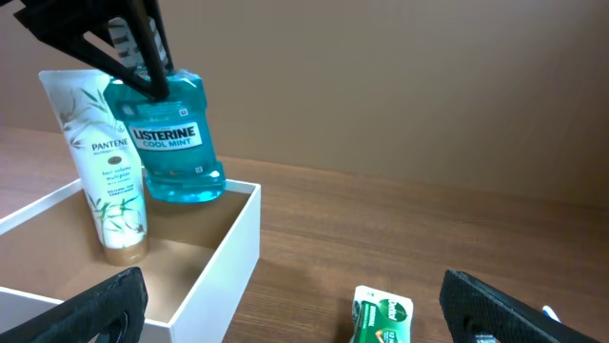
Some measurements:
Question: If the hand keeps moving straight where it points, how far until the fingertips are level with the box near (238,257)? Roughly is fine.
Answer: 0.15m

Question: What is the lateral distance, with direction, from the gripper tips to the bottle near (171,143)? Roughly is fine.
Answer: 0.11m to the left

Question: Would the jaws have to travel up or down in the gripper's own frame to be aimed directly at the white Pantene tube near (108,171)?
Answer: down

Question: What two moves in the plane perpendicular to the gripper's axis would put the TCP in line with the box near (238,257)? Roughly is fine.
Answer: 0.06m to the left, then 0.12m down

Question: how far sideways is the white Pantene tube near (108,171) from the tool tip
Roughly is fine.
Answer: 0.19m to the left

